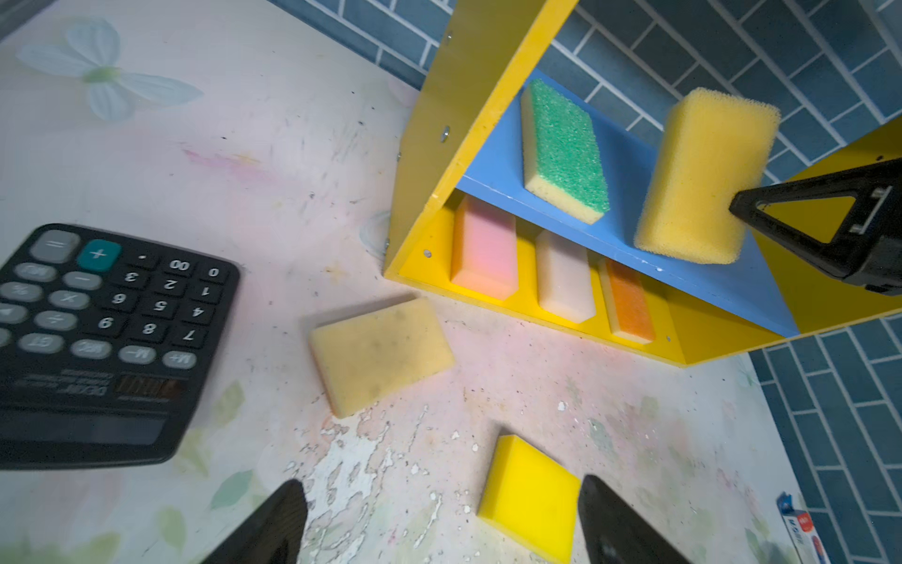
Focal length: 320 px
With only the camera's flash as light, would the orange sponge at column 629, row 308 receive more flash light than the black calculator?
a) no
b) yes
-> a
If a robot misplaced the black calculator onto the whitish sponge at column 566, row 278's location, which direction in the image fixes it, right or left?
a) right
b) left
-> b
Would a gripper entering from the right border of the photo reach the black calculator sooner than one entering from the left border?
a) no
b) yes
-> a
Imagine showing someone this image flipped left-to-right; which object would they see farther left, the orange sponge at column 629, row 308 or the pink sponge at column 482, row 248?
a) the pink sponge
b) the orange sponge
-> b
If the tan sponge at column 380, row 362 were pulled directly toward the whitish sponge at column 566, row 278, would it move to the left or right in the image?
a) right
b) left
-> a
